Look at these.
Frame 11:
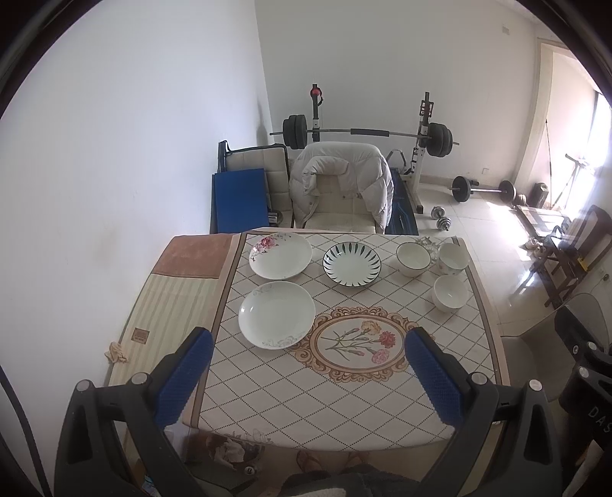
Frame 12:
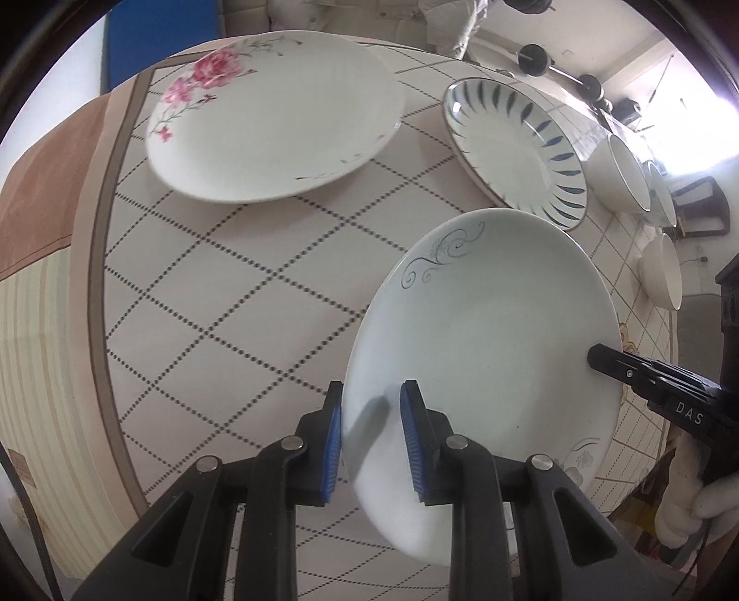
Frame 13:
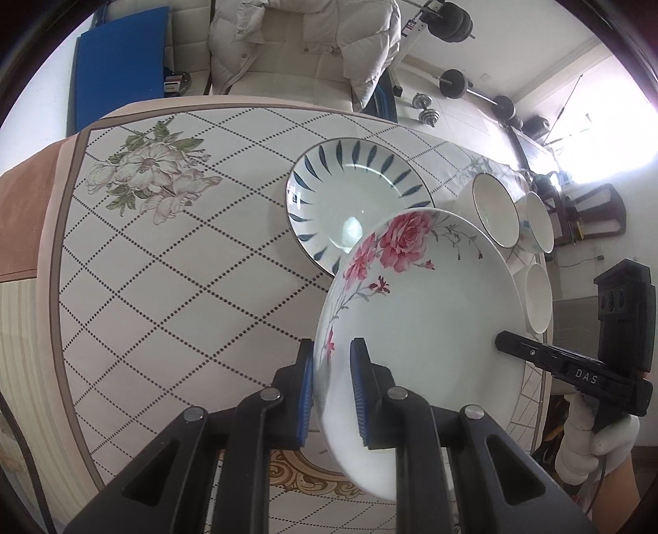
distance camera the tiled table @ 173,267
21.0cm
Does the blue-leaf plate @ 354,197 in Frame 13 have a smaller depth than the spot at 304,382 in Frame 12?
No
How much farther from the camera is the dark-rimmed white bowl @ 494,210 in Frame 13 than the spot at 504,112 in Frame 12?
9.2cm
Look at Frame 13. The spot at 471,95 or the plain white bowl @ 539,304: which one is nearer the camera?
The plain white bowl @ 539,304
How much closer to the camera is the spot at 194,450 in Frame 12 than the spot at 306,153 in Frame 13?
7.7cm
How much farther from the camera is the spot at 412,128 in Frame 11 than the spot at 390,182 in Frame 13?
161.0cm
